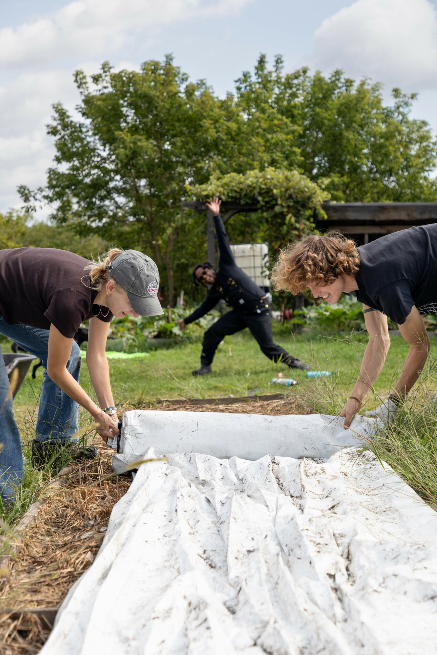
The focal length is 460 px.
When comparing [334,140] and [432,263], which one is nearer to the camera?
[432,263]

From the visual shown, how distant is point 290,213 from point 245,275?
3.89m

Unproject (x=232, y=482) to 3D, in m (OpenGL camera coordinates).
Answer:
(0.07, -0.76, -2.27)

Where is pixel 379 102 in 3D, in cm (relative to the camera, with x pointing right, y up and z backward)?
(805, 1130, -2309)

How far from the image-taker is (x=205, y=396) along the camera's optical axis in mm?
4180

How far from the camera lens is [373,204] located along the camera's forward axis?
10.1 m

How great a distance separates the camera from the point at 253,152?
1578cm

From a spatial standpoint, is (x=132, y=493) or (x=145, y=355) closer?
(x=132, y=493)

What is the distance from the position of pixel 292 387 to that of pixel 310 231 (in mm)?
6039

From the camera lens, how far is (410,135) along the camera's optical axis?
77.1 ft

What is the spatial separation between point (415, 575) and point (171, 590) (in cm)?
75

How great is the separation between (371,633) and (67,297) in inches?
63.0

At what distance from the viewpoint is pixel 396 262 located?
222 cm

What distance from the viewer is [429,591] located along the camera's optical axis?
1.36 meters

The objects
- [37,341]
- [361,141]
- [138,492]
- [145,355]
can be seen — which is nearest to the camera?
[138,492]

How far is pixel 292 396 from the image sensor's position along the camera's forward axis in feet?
12.1

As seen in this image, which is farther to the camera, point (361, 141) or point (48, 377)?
point (361, 141)

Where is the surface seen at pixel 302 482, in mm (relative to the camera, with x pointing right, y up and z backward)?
(387, -715, -2127)

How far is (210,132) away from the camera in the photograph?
50.7 ft

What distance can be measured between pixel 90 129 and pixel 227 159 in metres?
4.87

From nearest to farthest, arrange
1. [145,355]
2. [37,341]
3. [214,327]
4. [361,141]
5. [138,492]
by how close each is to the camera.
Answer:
[138,492] < [37,341] < [214,327] < [145,355] < [361,141]

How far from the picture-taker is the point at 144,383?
507 centimetres

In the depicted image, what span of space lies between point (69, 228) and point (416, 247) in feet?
53.0
